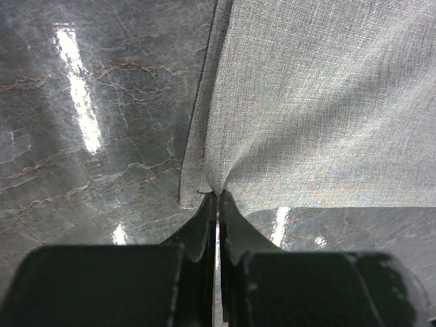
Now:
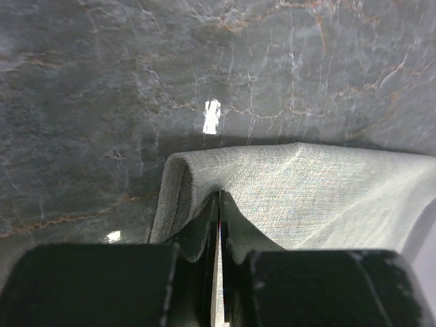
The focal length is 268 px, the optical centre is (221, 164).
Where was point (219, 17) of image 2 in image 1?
out of view
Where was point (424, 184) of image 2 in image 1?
out of view
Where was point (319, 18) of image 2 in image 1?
out of view
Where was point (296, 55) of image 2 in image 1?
out of view
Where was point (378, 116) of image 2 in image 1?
out of view
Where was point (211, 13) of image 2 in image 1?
out of view
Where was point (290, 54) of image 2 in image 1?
out of view
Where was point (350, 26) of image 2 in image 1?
out of view
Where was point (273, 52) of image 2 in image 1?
out of view
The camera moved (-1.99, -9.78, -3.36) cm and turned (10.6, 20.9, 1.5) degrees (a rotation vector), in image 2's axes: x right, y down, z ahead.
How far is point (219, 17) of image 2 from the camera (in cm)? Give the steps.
In image 1: out of view, so can't triangulate
Estimated depth ≈ 11.3 cm
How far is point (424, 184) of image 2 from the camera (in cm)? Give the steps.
In image 1: out of view, so can't triangulate
Estimated depth ≈ 36.9 cm
